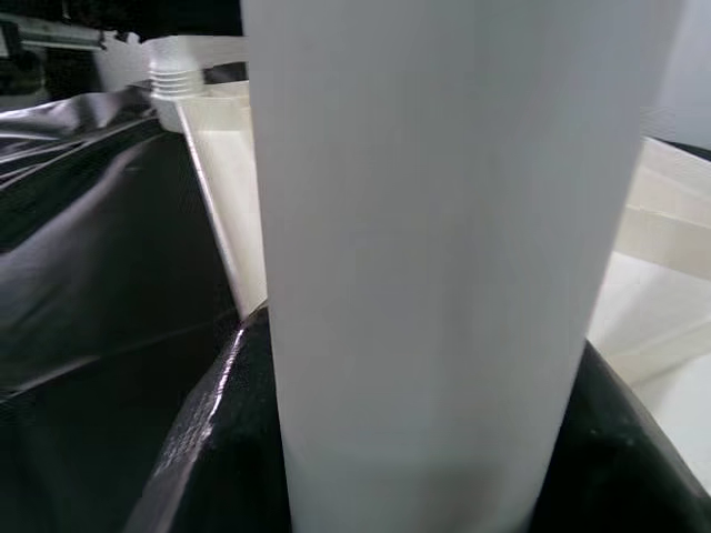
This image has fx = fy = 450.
Need depth of pixel (49, 395) from the camera. Reply in plain English.
In this image, the depth of pixel (49, 395) is roughly 22.5cm.
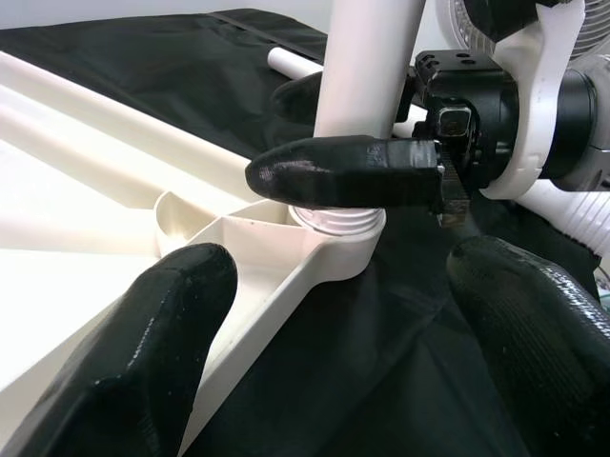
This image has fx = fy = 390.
Need depth of pixel (272, 371) from the camera. Reply in plain English.
In this image, the depth of pixel (272, 371) is roughly 17.0cm.
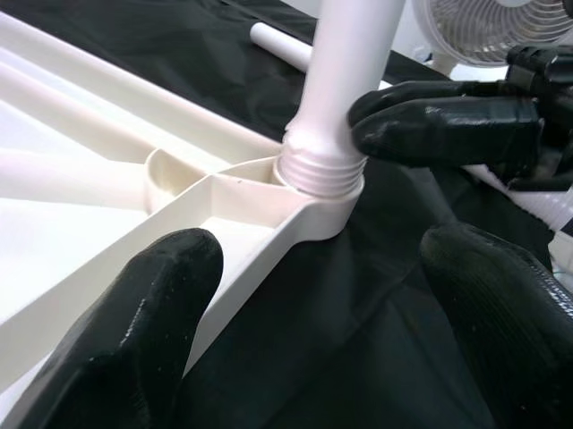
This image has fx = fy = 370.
Need depth of pixel (471, 315) from the camera. Reply in plain English.
In this image, the depth of pixel (471, 315) is roughly 7.5cm.
